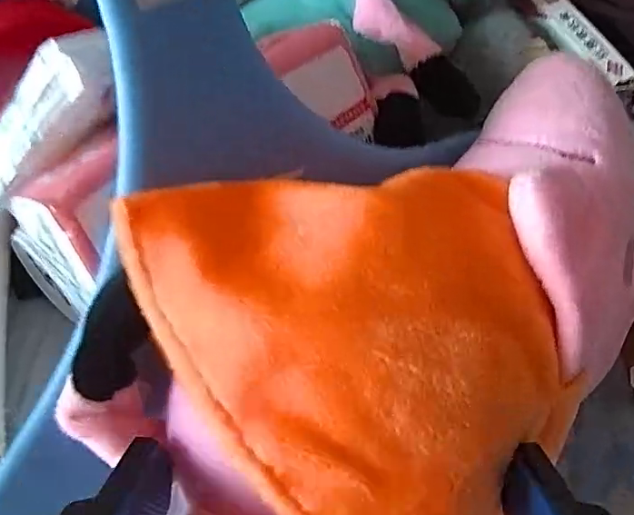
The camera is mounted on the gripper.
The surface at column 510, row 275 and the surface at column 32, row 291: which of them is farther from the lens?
surface at column 32, row 291

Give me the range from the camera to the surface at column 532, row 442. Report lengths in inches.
3.9

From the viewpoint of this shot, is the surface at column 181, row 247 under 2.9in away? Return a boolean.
False

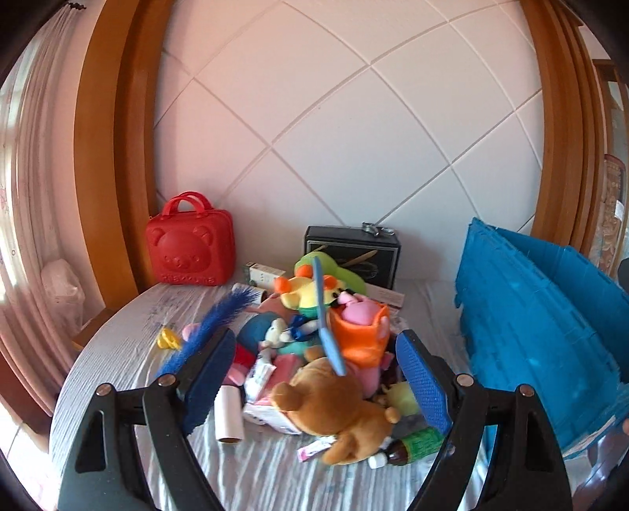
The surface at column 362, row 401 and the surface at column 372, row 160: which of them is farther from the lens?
surface at column 372, row 160

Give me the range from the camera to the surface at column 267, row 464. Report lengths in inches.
10.9

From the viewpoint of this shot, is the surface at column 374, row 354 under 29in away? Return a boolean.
True

